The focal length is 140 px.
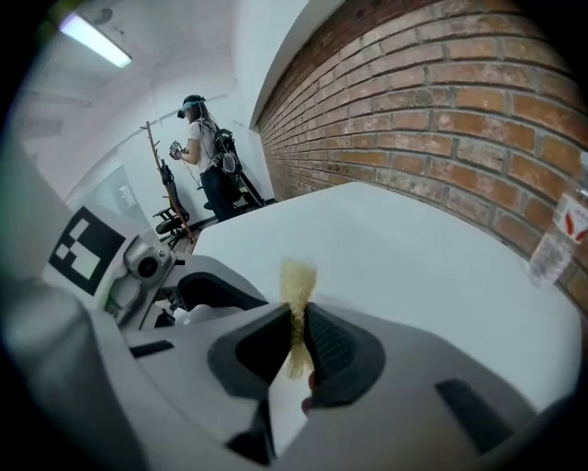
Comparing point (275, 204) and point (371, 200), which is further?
point (275, 204)

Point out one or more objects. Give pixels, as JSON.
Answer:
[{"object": "person", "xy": [207, 152]}]

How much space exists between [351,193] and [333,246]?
0.900ft

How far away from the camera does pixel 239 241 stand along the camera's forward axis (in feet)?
0.961

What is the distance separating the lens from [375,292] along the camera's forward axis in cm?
14.8

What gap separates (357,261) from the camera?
0.637 feet

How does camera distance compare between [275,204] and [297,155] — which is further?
[297,155]

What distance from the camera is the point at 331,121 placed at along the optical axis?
1.699 feet

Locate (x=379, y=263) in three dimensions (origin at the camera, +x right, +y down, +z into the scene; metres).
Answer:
(0.118, 0.044, 0.182)

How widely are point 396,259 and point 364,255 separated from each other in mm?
49

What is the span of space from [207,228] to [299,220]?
29.2 centimetres

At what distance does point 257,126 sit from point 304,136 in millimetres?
1734

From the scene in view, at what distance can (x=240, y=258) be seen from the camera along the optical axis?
0.243 metres

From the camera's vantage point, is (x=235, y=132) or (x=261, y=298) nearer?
(x=261, y=298)

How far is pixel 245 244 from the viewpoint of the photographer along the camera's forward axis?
10.99 inches

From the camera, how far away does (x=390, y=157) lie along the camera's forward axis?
35.1cm

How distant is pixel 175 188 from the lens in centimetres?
169.5

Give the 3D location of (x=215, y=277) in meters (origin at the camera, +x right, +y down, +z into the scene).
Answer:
(-0.082, 0.044, 0.122)
